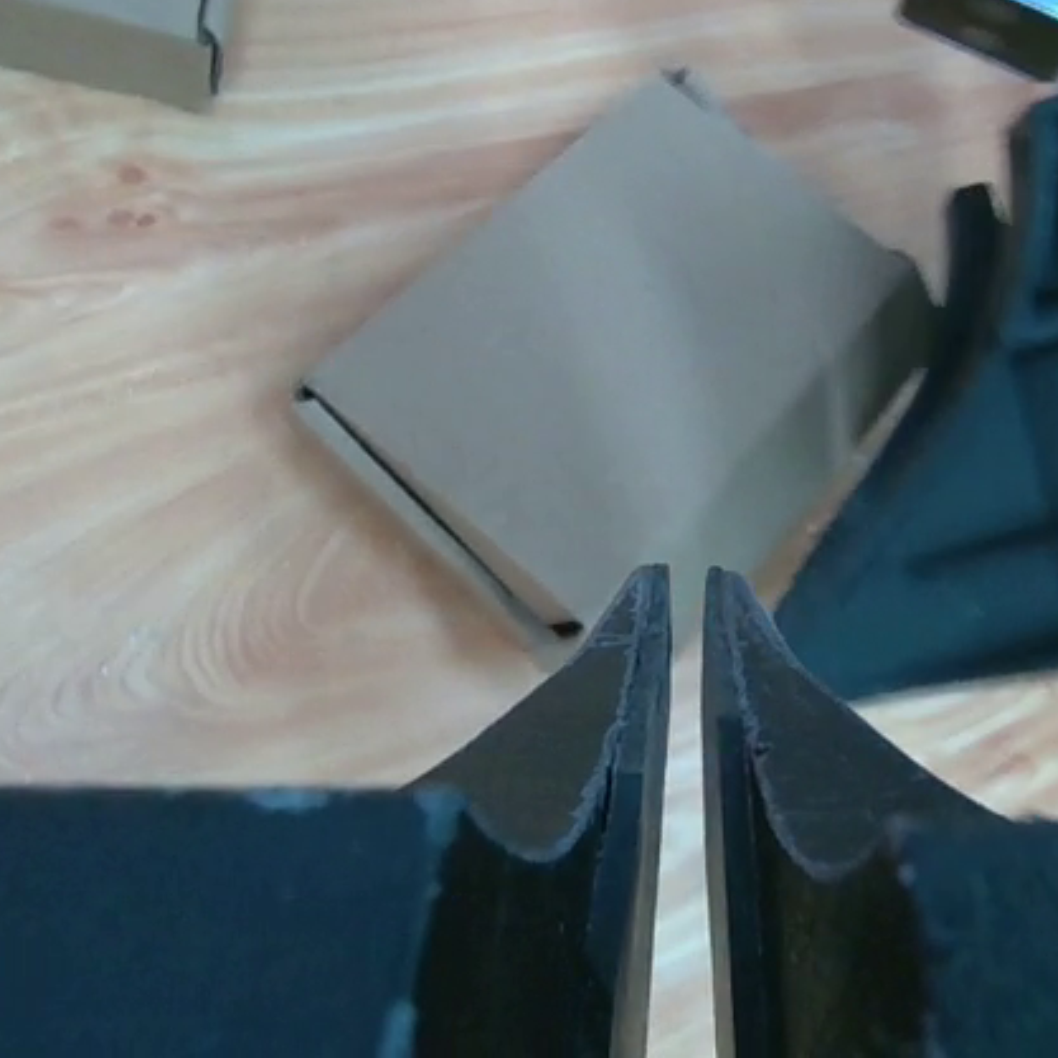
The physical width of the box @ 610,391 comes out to 5.1 inches.
